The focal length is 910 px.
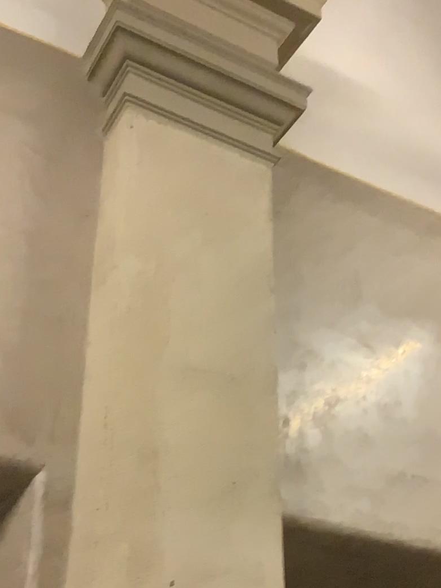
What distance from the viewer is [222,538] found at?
231cm

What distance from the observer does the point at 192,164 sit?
2.92m

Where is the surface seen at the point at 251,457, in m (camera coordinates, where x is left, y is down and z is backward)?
(-0.09, 0.45, -2.48)

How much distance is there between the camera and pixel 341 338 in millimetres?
3158

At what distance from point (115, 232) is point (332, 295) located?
3.13 ft

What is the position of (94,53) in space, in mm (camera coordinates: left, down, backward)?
(405, -772, -3005)

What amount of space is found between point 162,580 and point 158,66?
5.47ft

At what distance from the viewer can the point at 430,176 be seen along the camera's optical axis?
3.94 meters

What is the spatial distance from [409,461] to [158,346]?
106 centimetres

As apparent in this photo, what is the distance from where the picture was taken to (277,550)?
2.40m

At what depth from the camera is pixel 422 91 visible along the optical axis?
4264 millimetres

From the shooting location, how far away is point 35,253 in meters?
2.67

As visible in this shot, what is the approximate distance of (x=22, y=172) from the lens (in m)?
2.79

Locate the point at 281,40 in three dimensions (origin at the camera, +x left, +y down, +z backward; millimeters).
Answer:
(-226, -929, -3427)

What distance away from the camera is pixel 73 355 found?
2571 millimetres
